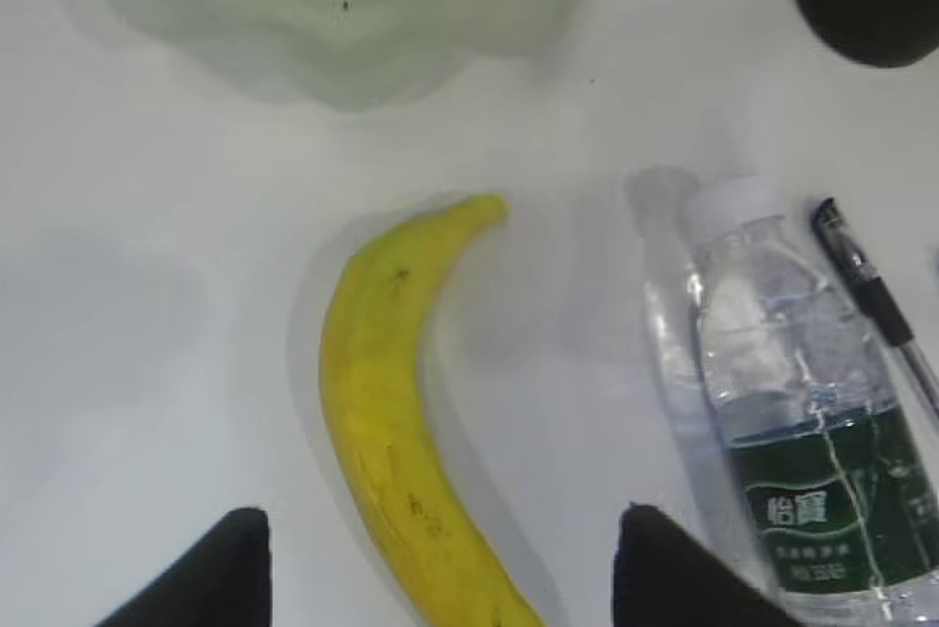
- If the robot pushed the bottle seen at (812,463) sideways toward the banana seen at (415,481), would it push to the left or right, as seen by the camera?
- Left
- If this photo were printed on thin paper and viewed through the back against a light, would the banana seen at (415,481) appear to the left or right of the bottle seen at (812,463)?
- Right
